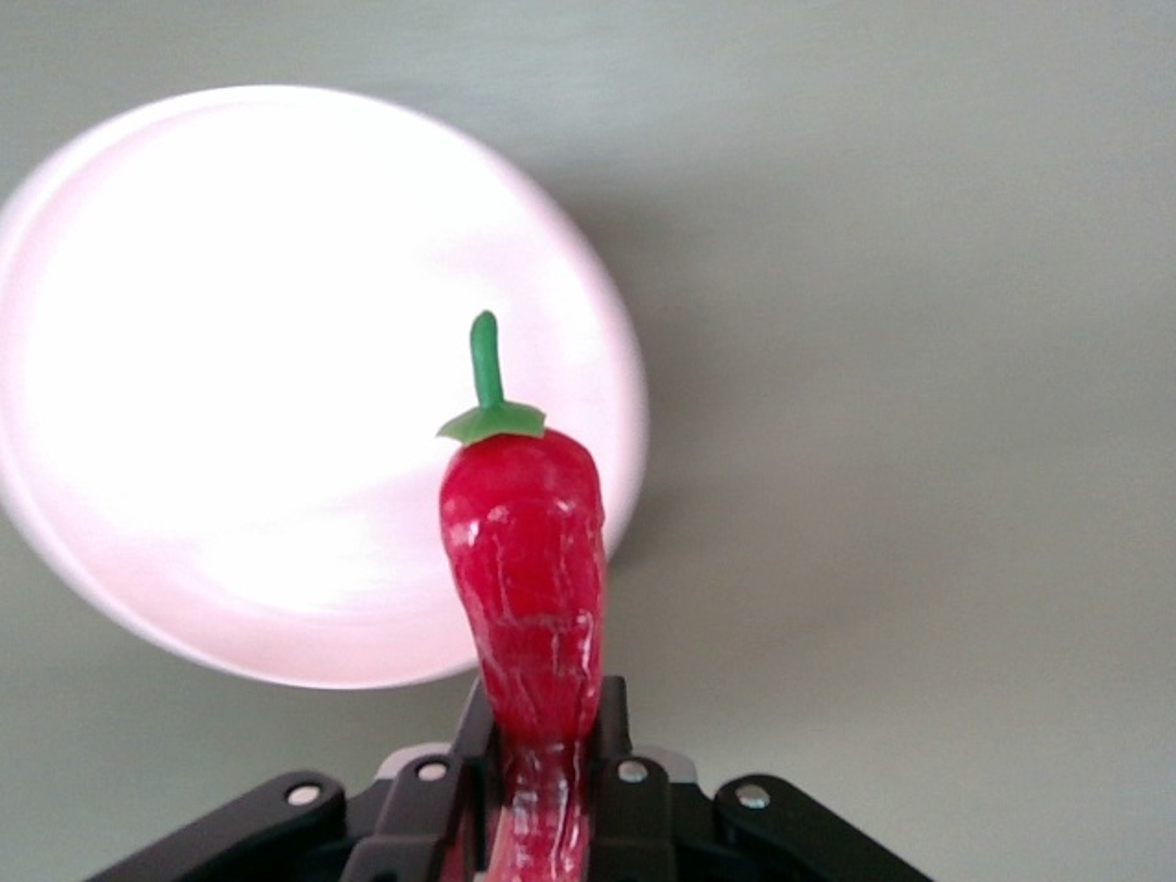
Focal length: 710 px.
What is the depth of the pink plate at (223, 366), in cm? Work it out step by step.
Physical span: about 19.8 cm
Edges: (323, 90), (323, 688)
Span in pixels = 688 - 90 = 598 px
Depth = focal length * physical span / span in pixels = 710 * 19.8 / 598 = 23.5 cm
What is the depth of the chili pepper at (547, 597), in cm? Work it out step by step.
Physical span: about 2.6 cm
Edges: (461, 601), (602, 596)
Span in pixels = sqrt((602 - 461)^2 + (601 - 596)^2) = 141 px
Depth = focal length * physical span / span in pixels = 710 * 2.6 / 141 = 13.1 cm
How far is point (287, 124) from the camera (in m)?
0.200
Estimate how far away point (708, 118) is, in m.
0.221
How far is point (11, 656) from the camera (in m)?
0.270
